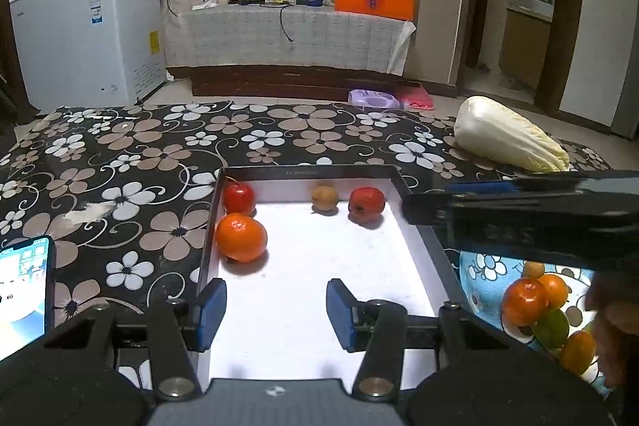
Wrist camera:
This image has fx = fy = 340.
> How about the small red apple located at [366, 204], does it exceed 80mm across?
No
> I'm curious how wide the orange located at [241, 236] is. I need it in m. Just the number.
0.042
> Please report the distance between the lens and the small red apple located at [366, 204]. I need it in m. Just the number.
0.300
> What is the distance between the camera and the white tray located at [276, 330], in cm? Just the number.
22.5
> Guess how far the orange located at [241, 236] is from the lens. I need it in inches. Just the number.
10.0
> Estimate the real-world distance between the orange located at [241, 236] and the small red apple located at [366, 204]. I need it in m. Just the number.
0.120
